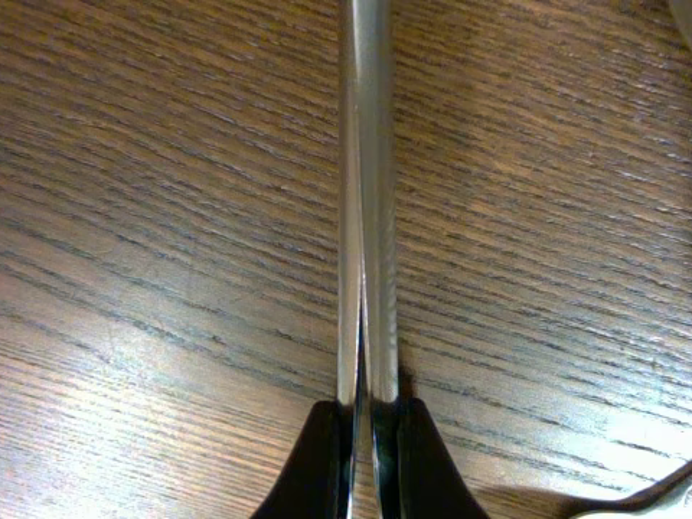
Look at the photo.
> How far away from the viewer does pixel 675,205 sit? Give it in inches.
Approximately 3.0 in
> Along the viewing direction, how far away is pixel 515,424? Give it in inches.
Approximately 3.7 in
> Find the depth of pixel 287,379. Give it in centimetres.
Approximately 10.1 cm
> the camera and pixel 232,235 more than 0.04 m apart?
Yep
